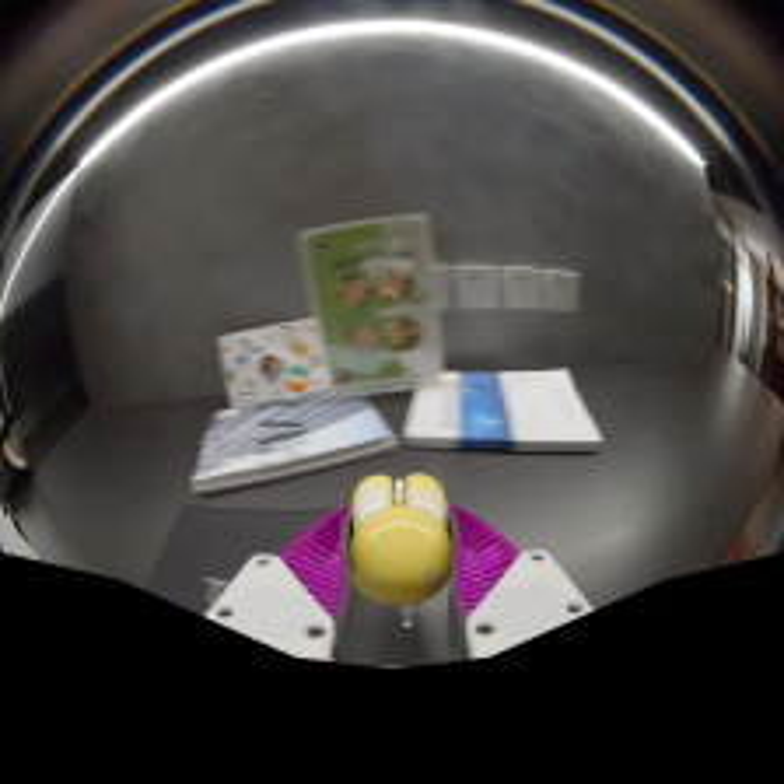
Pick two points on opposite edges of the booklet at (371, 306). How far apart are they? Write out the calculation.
Real size ≈ 19.9 cm
Endpoints: (317, 314), (431, 298)
Apparent size = √((431 − 317)² + (314 − 298)²) = 115 px
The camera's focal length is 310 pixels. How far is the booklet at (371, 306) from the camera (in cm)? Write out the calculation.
Distance from the camera = focal length × real size ÷ apparent size = 310 × 19.9 ÷ 115 = 53.6 cm
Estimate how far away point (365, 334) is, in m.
0.529
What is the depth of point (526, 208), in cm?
50.0
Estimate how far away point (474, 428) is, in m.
0.433
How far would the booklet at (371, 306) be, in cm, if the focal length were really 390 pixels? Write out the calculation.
Distance from the camera = focal length × real size ÷ apparent size = 390 × 19.9 ÷ 115 = 67.5 cm
